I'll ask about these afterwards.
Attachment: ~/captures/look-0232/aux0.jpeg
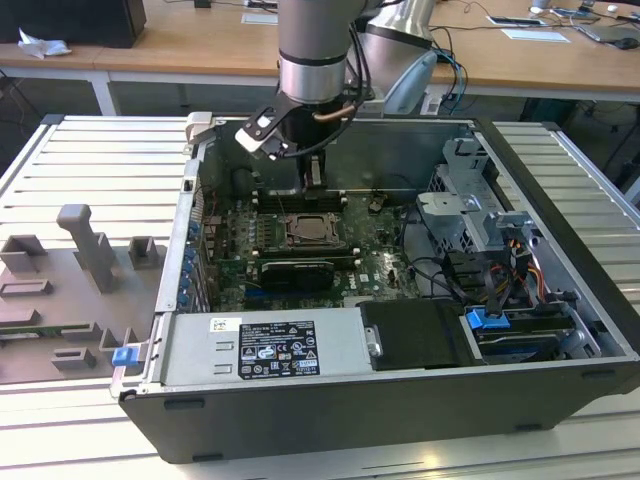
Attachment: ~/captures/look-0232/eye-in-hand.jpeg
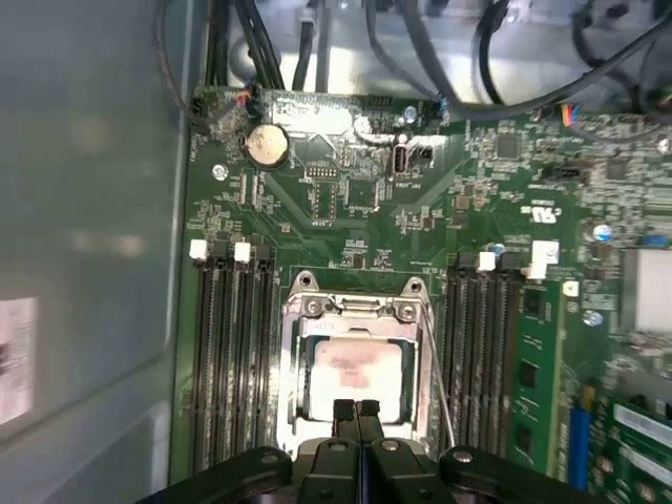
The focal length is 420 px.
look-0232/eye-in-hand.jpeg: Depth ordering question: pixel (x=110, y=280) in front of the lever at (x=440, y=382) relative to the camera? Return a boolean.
True
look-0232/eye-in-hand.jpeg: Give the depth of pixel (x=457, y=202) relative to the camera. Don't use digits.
Twenty-one centimetres
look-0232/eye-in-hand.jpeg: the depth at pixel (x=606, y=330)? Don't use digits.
Twenty-one centimetres
